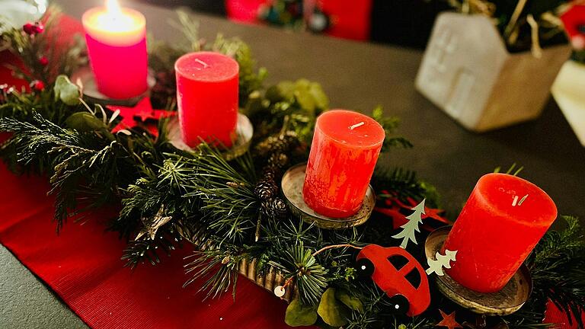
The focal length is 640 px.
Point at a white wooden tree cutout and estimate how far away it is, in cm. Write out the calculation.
Pixel: (411, 225)
Edges: (401, 247), (425, 199)
Size in the image = √((425 − 401)² + (247 − 199)²) = 54 px
Actual size ≈ 3.8 cm
Distance = focal length × actual size ÷ size in the image = 640 × 3.8 ÷ 54 = 45.0 cm
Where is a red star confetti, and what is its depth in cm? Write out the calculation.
Pixel: (139, 114)
Edges: (109, 109), (174, 113)
Size in the image = √((174 − 109)² + (113 − 109)²) = 65 px
Actual size ≈ 5.8 cm
Distance = focal length × actual size ÷ size in the image = 640 × 5.8 ÷ 65 = 57.1 cm
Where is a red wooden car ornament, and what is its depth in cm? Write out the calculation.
Pixel: (396, 277)
Edges: (364, 247), (427, 307)
Size in the image = √((427 − 364)² + (307 − 247)²) = 87 px
Actual size ≈ 6.1 cm
Distance = focal length × actual size ÷ size in the image = 640 × 6.1 ÷ 87 = 44.9 cm
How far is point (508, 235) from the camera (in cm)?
41.6
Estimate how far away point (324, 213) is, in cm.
47.6
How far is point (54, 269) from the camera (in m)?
0.494
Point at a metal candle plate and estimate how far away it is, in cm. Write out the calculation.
Pixel: (475, 298)
Edges: (424, 250), (521, 306)
Size in the image = √((521 − 424)² + (306 − 250)²) = 112 px
Actual size ≈ 7.8 cm
Distance = focal length × actual size ÷ size in the image = 640 × 7.8 ÷ 112 = 44.6 cm
